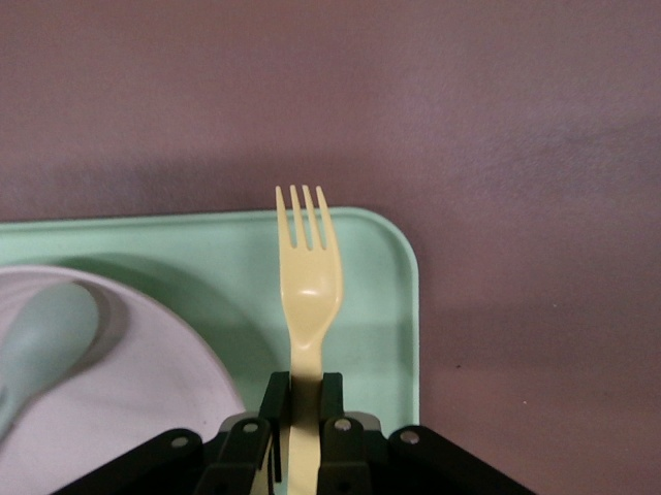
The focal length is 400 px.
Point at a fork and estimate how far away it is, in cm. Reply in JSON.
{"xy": [311, 263], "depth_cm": 15.2}
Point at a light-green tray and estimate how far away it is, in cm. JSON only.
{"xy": [208, 265], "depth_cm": 20.6}
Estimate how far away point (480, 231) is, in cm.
20.0
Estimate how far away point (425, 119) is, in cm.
19.1
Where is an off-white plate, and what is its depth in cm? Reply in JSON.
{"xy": [150, 378], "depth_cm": 21.7}
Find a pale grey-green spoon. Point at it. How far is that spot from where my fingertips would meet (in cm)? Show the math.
Where the fingertips would meet: pixel (306, 394), depth ≈ 16.4 cm
Pale grey-green spoon: pixel (52, 332), depth ≈ 19.1 cm
Ahead = object depth − fingertip depth = 19.1 − 16.4 = 2.7 cm
Right of the fingertips ≈ -12.5 cm
Down from the fingertips ≈ -1.9 cm
Distance = √(ahead² + right² + down²) = √(2.7² + (-12.5)² + (-1.9)²) = 12.9 cm
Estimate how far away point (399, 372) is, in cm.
21.1
